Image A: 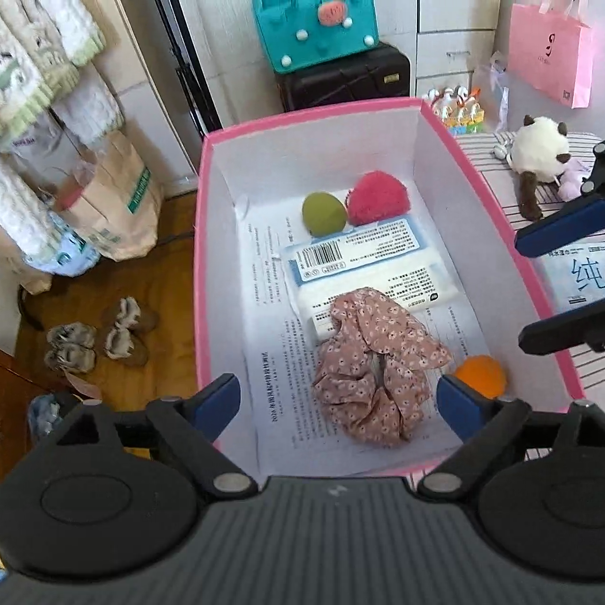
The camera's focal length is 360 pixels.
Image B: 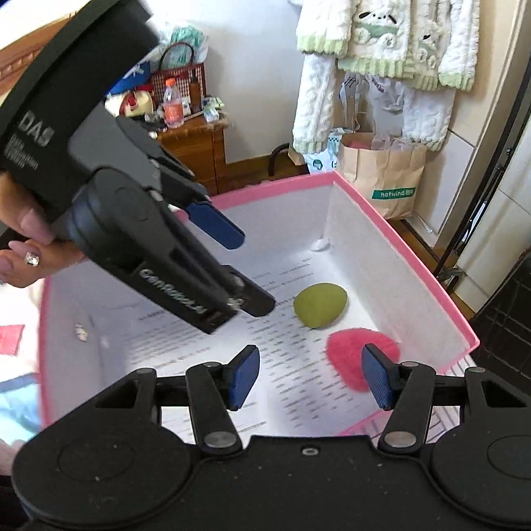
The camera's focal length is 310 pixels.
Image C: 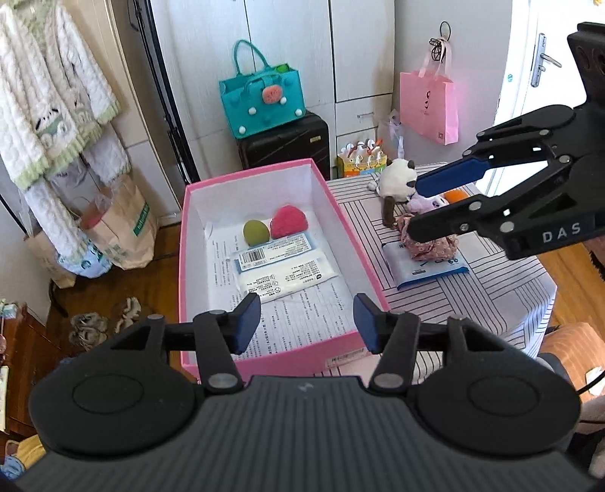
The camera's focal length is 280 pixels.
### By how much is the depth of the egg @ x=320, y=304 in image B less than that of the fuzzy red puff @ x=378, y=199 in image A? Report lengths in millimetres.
45 mm.

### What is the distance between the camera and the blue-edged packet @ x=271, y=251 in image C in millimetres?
419 mm.

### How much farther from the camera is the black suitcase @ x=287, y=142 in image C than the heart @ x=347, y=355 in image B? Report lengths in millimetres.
769 mm.

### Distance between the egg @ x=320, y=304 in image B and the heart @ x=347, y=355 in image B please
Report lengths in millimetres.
55 mm.

